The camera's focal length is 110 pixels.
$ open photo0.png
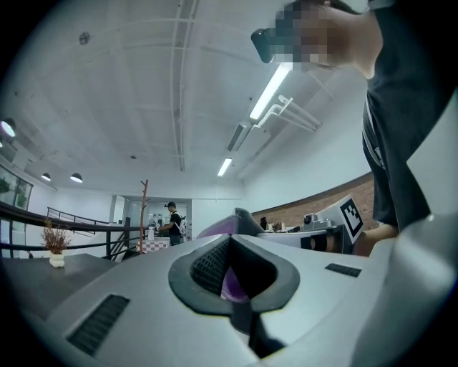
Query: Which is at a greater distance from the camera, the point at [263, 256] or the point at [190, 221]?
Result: I'd go with the point at [190, 221].
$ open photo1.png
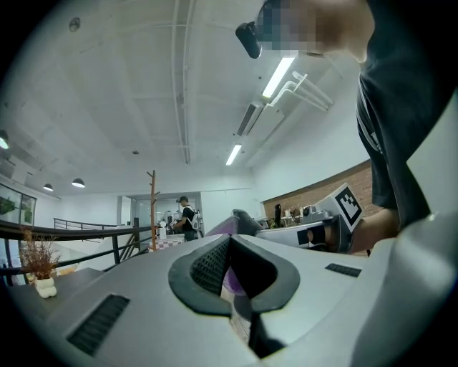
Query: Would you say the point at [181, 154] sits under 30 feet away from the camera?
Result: yep
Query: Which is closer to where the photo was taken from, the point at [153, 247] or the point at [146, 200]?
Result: I'd say the point at [153, 247].
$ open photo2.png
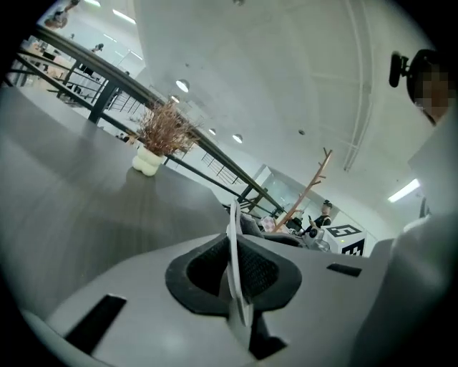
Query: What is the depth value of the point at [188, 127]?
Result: It's roughly 1.2 feet from the lens.
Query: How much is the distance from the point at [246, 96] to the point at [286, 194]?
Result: About 15.1 feet apart.
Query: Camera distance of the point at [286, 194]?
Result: It's about 15.7 feet away.
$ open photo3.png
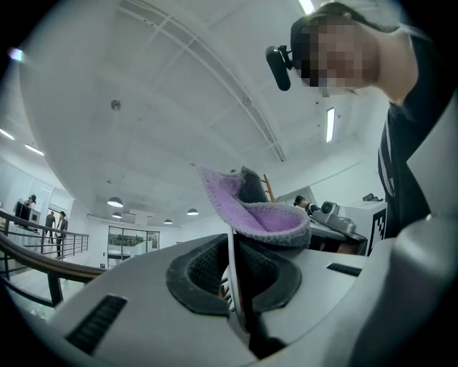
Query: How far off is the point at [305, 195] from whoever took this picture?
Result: Its depth is about 11.6 feet.
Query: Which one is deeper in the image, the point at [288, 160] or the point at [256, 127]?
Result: The point at [288, 160], it's more distant.
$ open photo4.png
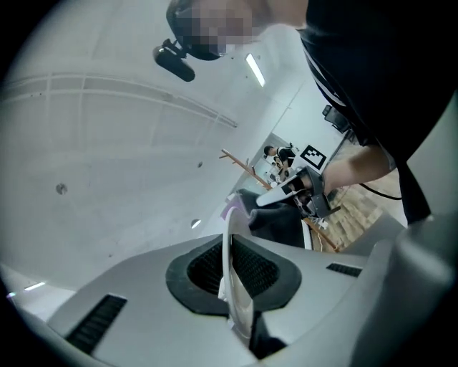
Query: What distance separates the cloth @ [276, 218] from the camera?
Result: About 0.7 feet from the camera.
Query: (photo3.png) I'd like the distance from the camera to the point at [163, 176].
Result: That's 13.4 feet.
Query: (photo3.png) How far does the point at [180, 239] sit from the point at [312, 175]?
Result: Around 26.1 feet, point to point.
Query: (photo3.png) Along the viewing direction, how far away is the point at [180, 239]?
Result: Maybe 20.8 feet.
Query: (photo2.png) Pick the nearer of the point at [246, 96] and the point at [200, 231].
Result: It looks like the point at [200, 231] is nearer.
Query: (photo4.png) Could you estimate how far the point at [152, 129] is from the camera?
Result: That's 6.5 feet.
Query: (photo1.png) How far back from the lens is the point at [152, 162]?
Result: It's roughly 12.6 feet from the lens.
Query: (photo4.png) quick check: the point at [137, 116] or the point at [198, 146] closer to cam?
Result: Looks like the point at [137, 116].
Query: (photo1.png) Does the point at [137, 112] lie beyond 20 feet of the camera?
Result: nope
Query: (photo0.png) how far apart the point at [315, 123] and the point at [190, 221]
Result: It's about 17.1 feet.
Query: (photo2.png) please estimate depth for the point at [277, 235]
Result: 0.6 feet.
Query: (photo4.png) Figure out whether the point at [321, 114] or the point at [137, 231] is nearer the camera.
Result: The point at [321, 114] sits closer.
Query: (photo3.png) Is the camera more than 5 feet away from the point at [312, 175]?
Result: yep
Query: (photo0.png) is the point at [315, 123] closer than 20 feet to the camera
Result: yep
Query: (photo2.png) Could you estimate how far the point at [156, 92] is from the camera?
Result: Maybe 14.5 feet.
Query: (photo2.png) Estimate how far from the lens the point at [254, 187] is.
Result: Its depth is about 4.2 feet.
